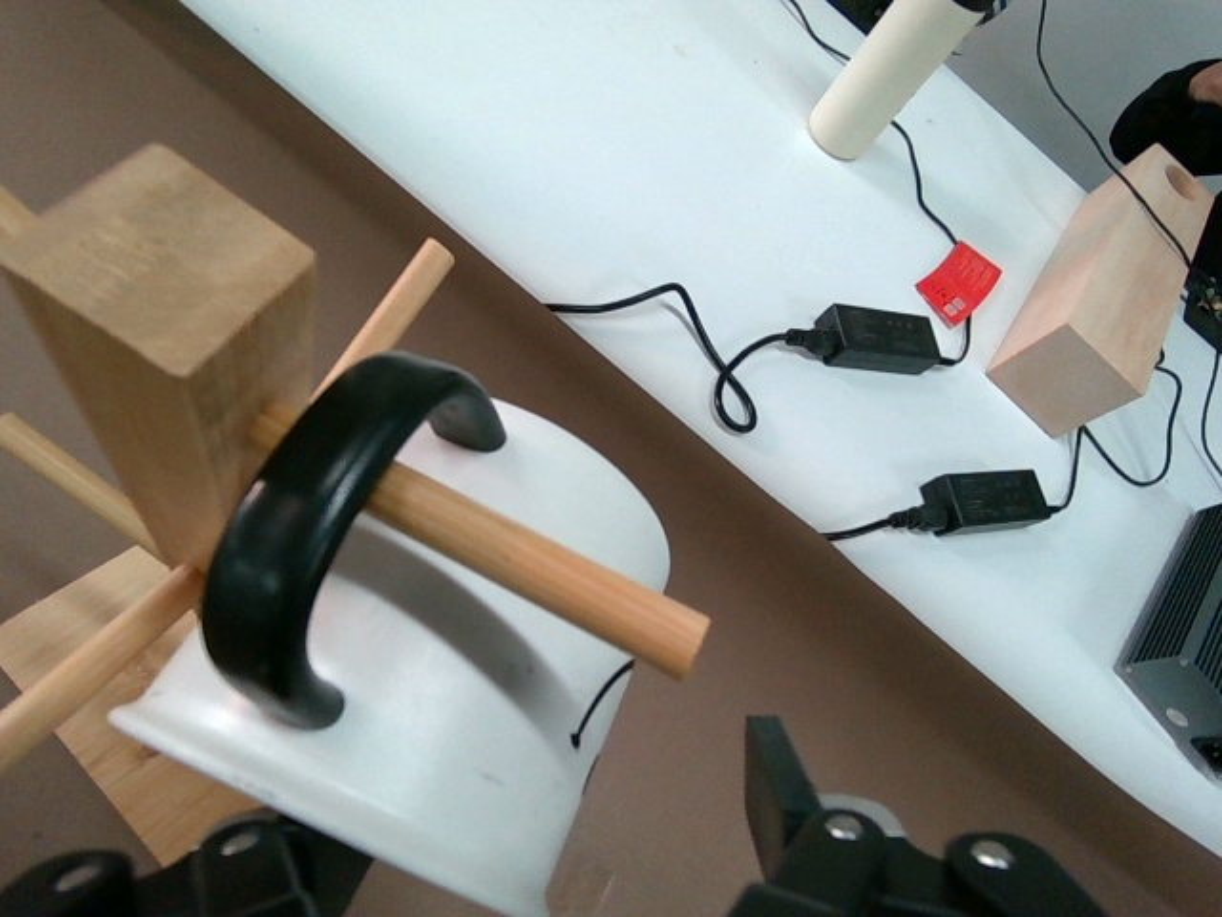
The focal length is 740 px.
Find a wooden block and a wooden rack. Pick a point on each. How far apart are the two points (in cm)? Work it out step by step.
Wooden block: at (1108, 308), depth ≈ 66.6 cm
Wooden rack: at (165, 287), depth ≈ 9.0 cm
Gap in the image plane ≈ 51.7 cm
Depth gap = 66.6 - 9.0 = 57.6 cm
Total distance = √(gap in the image plane² + depth gap²) = √(51.7² + 57.6²) = 77.4 cm
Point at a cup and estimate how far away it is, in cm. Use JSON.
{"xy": [422, 669], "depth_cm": 12.4}
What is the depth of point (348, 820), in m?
0.115
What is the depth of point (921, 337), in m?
0.649
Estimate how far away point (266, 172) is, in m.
0.487
